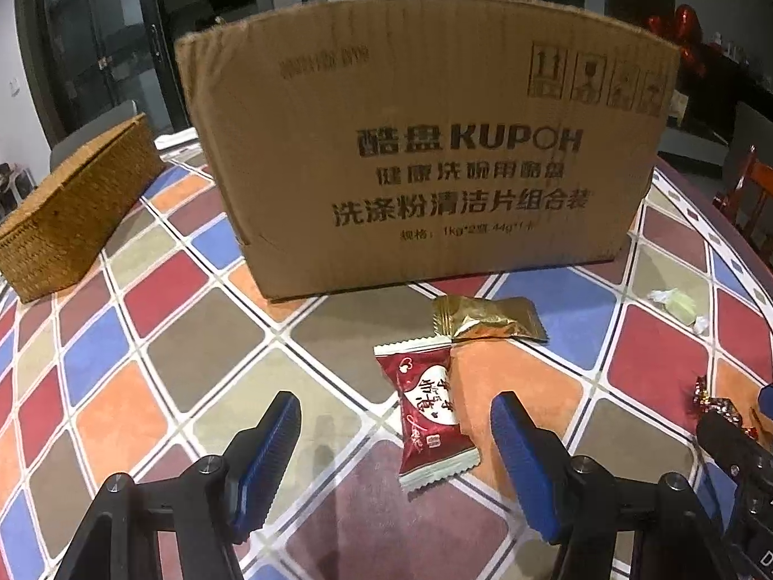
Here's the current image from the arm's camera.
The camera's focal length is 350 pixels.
> What's the gold packet's width?
1.9 centimetres
> Depth of the cardboard box near (x=378, y=140) from the viewer?
12.6 centimetres
